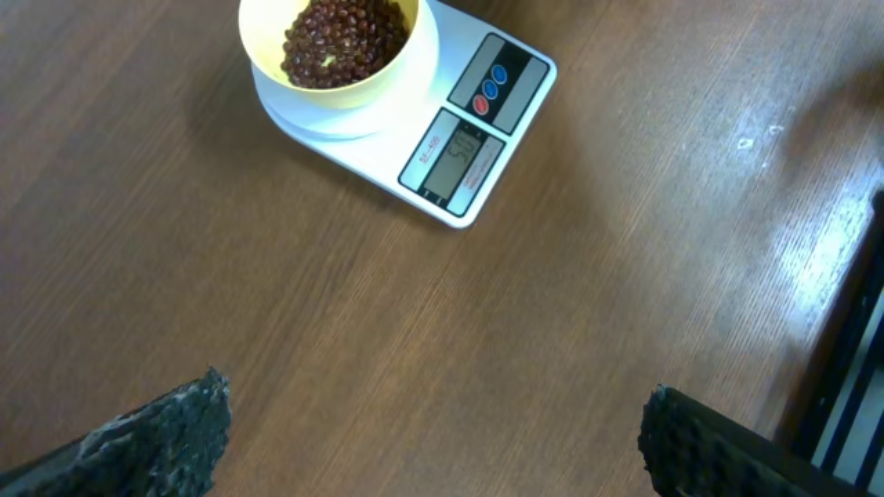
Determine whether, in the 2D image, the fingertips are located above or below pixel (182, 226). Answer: In the 2D image, the fingertips are below pixel (182, 226).
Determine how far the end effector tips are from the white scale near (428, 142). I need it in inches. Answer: Close to 10.3 in.
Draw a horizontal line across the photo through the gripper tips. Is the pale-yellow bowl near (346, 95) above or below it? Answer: In the photo, the pale-yellow bowl near (346, 95) is above the gripper tips.
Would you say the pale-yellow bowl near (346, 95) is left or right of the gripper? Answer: Left for the pale-yellow bowl near (346, 95).
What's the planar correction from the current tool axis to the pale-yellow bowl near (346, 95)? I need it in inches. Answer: Go 2.4 in left and 1.3 in up.
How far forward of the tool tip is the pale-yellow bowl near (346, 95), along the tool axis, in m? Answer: 0.233 m from the fingertips.
